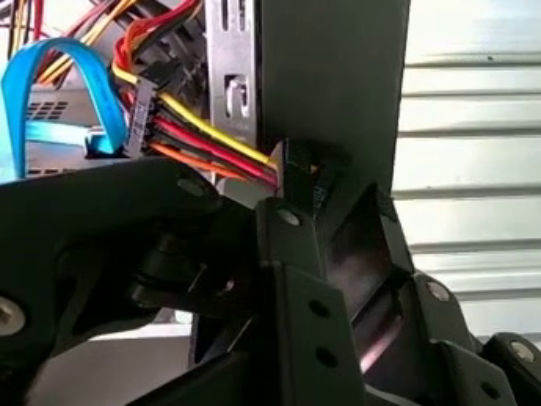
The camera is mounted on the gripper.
Of the surface at (490, 135) and the surface at (184, 303), which lies nearer to the camera? Answer: the surface at (184, 303)
From where this photo was taken, how far away is the surface at (265, 110)? Answer: 0.159 m
Distance of the surface at (334, 88) from the lens? Answer: 0.156 m
Where along the depth axis is the surface at (388, 79), counting from the camera? Answer: 0.155 m
